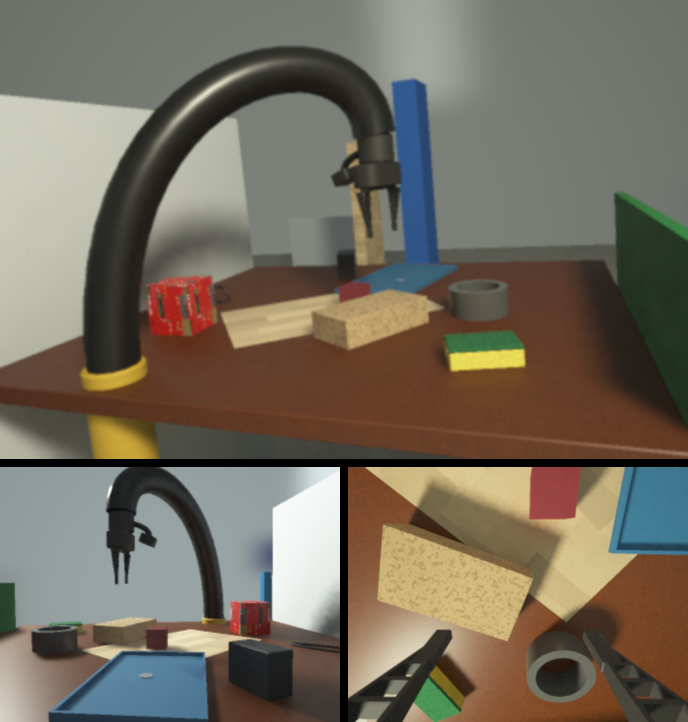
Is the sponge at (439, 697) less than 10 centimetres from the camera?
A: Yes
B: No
B: No
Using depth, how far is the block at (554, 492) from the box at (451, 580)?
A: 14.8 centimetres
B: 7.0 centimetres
A: 14.8 centimetres
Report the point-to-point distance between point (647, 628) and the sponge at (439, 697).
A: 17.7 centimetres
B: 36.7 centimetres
B: 36.7 centimetres
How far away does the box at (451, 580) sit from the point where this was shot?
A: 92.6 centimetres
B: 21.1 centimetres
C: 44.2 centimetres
B: 21.1 centimetres
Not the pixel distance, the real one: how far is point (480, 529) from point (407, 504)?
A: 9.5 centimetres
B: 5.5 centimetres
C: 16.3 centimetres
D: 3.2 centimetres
A: 9.5 centimetres
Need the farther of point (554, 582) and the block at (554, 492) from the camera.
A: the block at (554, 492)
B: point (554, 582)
B: point (554, 582)
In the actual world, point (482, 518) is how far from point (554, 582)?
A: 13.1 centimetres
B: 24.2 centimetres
A: 13.1 centimetres
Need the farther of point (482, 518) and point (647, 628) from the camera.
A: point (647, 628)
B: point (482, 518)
A: point (647, 628)
